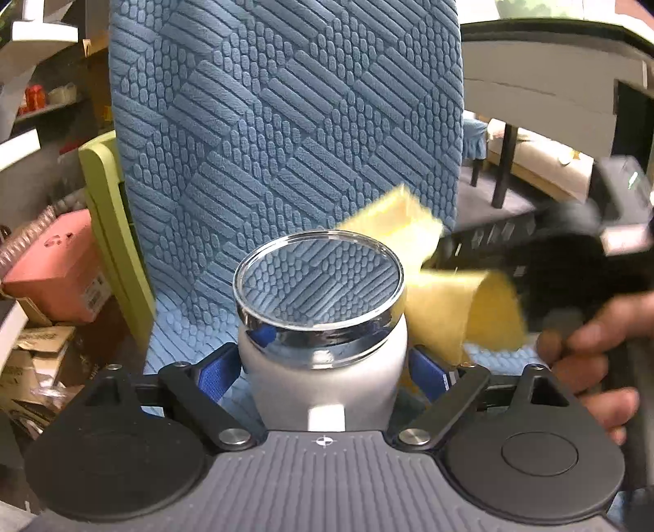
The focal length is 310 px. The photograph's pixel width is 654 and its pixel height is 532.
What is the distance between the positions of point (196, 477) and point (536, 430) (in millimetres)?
76

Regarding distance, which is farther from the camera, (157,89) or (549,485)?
(157,89)

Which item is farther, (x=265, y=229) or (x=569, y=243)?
(x=265, y=229)

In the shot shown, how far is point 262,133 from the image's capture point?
0.779 ft

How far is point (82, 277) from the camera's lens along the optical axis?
44.4 cm

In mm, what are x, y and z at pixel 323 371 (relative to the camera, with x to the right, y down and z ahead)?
(-1, 32, 100)

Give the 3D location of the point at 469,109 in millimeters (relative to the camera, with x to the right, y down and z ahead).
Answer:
(283, -327, 491)

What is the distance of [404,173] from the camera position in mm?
282

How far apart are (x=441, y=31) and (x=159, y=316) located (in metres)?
0.395

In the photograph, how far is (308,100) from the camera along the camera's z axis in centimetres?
23.4

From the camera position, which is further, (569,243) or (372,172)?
(372,172)

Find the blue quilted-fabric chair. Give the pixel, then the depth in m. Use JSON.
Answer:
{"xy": [286, 135], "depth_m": 0.245}

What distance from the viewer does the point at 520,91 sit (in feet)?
1.126

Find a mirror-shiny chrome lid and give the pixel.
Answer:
[323, 323]

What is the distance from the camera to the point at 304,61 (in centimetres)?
21.6

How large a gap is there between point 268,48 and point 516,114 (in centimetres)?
40.2

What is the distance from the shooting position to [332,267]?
0.125 meters

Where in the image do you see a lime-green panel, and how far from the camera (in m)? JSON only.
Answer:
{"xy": [115, 246], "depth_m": 0.366}

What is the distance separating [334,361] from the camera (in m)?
0.098

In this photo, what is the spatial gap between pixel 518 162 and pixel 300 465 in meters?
1.928
